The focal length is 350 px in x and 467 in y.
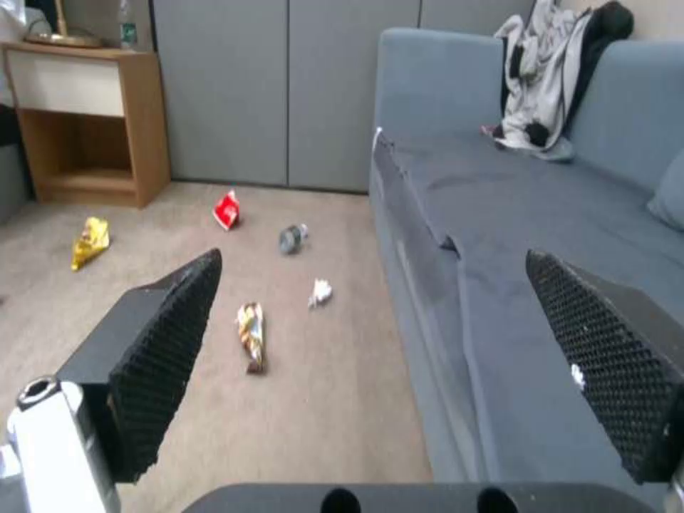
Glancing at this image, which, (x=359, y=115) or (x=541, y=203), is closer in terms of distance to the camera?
(x=541, y=203)

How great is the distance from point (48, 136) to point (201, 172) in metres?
0.59

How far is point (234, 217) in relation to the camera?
1.34m

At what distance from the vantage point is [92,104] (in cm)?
126.3

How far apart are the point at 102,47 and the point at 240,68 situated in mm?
531

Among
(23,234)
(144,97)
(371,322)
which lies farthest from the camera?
(144,97)

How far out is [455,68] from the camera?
1.40m

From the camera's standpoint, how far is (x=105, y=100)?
126.1 cm

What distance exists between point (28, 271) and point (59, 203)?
46.4 centimetres

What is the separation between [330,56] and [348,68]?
9.0 centimetres

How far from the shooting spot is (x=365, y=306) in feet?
3.25

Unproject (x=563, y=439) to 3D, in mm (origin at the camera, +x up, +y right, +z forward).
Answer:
(-124, 201, 311)

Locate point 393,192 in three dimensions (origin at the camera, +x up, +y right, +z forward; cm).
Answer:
(12.5, 13.2, 89.4)

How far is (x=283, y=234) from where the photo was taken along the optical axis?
1.23m

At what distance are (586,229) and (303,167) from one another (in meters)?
1.28

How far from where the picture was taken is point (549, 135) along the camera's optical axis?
114.4 cm

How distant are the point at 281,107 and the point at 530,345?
1.44 m

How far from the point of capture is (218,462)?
22.55 inches

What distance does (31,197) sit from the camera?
4.323ft

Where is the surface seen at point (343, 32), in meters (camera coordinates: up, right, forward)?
(0.730, 0.007, 1.498)

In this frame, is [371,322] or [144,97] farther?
[144,97]

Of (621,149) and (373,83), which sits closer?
(621,149)

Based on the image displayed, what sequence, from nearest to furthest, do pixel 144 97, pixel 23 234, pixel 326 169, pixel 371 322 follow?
pixel 371 322 < pixel 23 234 < pixel 144 97 < pixel 326 169
